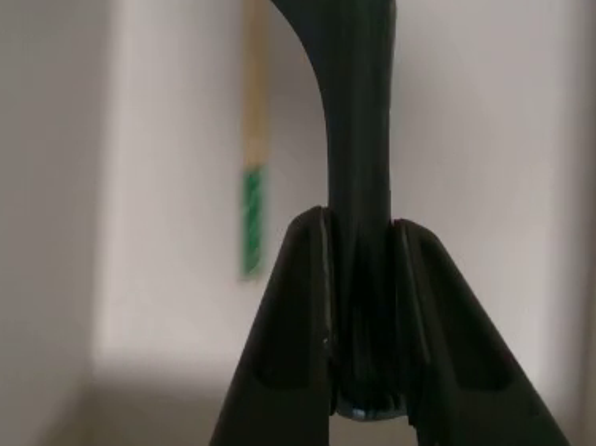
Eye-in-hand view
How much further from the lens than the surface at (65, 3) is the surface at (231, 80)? 49 mm
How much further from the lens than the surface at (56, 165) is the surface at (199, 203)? 57 mm
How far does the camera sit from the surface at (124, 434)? 361 mm
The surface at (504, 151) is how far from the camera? 342 mm
